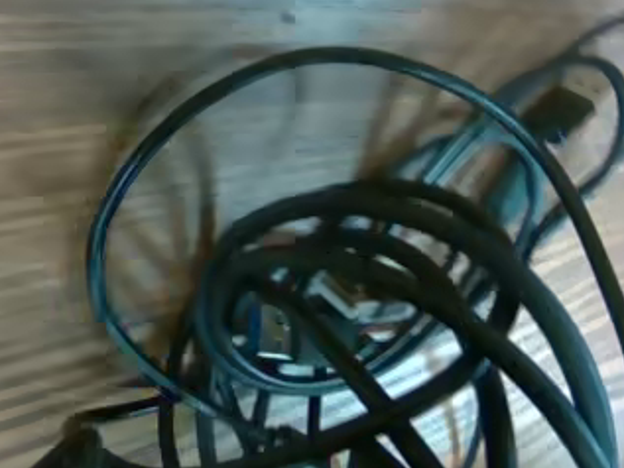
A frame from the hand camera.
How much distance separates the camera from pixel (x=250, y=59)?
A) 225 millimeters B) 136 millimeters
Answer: B
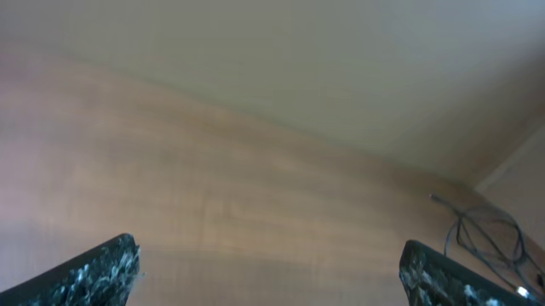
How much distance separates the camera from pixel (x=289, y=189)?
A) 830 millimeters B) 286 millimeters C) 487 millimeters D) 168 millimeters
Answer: C
